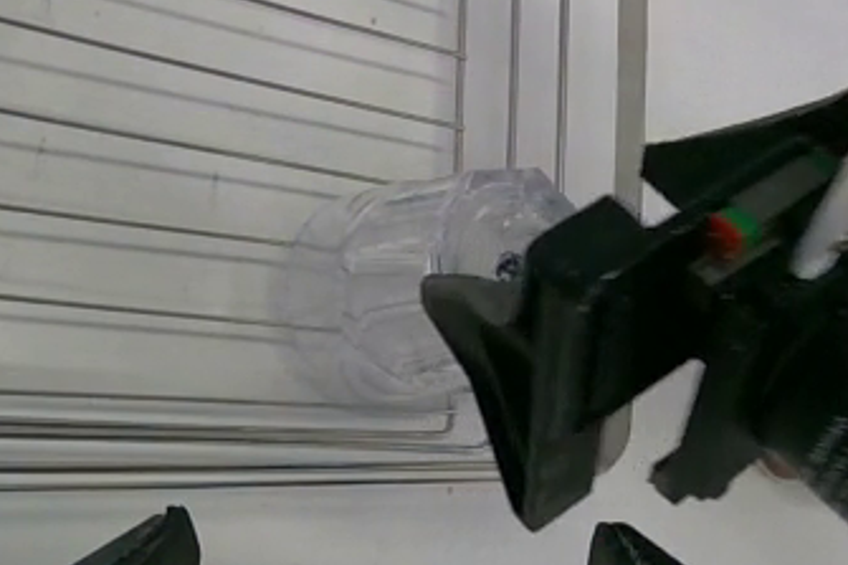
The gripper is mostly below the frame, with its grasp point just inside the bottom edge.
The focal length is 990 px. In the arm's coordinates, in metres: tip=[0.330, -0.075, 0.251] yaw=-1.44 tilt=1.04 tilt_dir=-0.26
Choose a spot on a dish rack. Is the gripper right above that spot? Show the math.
Dish rack: pixel (3, 87)
Spot straight below the gripper: (48, 494)
Offset right in the picture ≈ -0.020 m
Offset up in the picture ≈ 0.142 m
Picture right, in the arm's axes = (cos(yaw), sin(yaw)) = (cos(-1.44), sin(-1.44)) = (0.130, -0.991)
Picture up, in the arm's axes = (-sin(yaw), cos(yaw)) = (0.991, 0.130)
Move = offset right × picture right + offset up × picture up = -0.020 × (0.130, -0.991) + 0.142 × (0.991, 0.130) = (0.138, 0.038) m
New position = tip + move = (0.330, -0.075) + (0.138, 0.038) = (0.468, -0.037) m
Length of the move = √(0.138² + 0.038²) = 0.143 m
Lined up (within 0.02 m)? 0.143 ≥ 0.02, so no
